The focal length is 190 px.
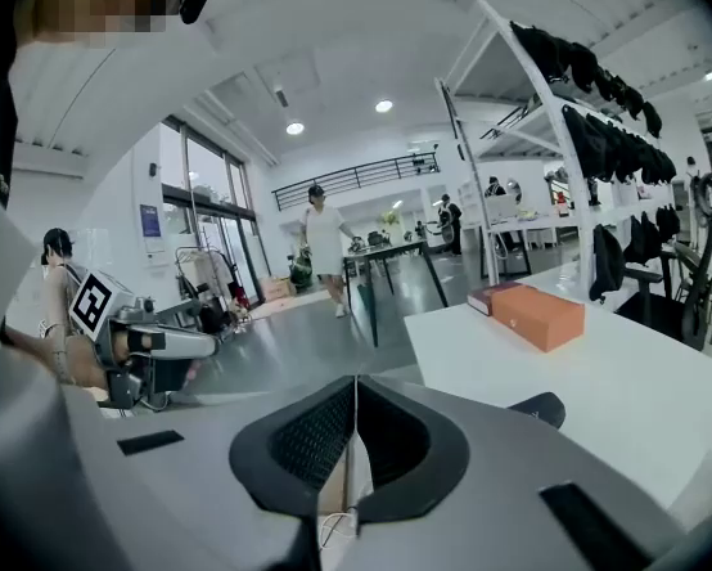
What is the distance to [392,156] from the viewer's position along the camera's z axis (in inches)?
214.97

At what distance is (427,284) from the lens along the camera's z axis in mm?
2885

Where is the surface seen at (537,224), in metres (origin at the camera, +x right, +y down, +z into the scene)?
(0.815, -0.269, 0.646)

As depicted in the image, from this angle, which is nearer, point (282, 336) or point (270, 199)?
point (282, 336)

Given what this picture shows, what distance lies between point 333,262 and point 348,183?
13.860 feet

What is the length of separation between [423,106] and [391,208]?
3.523 m

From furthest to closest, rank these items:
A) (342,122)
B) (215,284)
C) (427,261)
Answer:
(342,122) > (215,284) > (427,261)

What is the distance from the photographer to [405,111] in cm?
464.4

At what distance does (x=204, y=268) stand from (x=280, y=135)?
467.3 centimetres

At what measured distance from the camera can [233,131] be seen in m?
3.730

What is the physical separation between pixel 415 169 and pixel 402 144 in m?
0.943

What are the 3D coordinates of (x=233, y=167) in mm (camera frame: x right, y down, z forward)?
(-3563, -3350, 4518)

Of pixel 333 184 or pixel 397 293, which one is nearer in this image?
pixel 397 293

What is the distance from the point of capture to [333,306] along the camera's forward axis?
9.896 ft

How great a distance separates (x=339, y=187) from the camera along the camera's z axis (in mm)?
5492

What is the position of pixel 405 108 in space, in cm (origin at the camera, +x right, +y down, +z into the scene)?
(148.3, -542.1, 454.0)

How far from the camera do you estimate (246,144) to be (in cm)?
441.2

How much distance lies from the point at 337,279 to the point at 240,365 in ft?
4.876

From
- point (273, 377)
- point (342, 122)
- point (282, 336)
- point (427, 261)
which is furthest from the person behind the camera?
point (342, 122)

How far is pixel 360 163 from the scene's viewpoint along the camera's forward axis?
17.782 ft

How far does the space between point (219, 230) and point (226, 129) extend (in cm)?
273.8

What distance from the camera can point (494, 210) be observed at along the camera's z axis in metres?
1.955

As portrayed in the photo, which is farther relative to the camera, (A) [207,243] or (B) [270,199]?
(B) [270,199]
